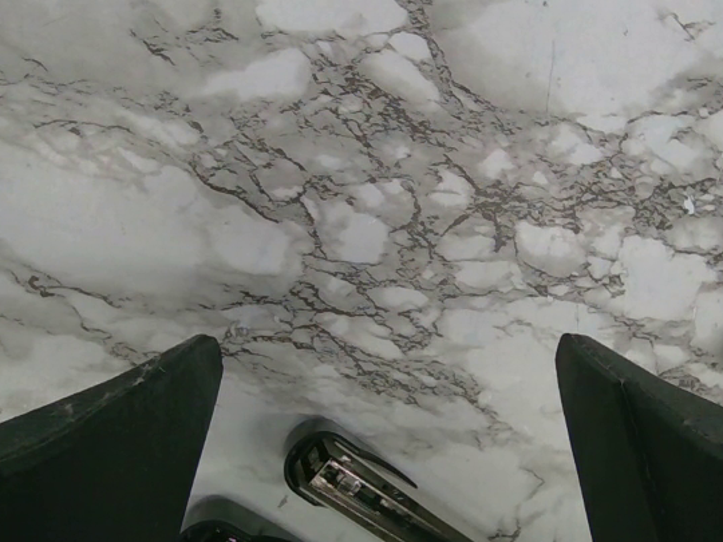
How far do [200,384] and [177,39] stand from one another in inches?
5.46

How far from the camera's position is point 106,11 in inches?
8.31

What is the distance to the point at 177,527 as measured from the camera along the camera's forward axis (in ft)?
0.412

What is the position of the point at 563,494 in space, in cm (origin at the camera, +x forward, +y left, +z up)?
(28.6, -10.3, -11.4)

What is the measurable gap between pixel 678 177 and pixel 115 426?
27.6 cm

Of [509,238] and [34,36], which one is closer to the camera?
[34,36]

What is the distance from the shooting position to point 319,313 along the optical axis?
243 mm

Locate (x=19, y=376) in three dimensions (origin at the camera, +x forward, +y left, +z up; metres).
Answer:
(0.221, 0.123, -0.038)

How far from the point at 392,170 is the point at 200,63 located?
0.083m

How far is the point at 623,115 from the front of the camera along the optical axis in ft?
0.867

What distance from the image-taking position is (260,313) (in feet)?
0.781

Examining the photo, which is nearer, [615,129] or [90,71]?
[90,71]

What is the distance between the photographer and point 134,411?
0.346 feet

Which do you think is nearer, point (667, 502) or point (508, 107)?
point (667, 502)

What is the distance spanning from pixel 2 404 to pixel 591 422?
8.11 inches

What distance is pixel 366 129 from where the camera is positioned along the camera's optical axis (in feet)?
0.779

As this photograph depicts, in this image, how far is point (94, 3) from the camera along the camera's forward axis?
0.210 meters

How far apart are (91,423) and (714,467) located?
0.293ft

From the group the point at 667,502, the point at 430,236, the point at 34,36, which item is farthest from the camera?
the point at 430,236

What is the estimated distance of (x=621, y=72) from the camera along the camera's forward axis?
0.857 ft

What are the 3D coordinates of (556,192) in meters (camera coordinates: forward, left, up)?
(0.262, -0.091, 0.037)

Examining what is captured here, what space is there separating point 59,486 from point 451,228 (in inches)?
7.59

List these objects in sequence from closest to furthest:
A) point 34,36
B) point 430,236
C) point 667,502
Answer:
point 667,502 < point 34,36 < point 430,236
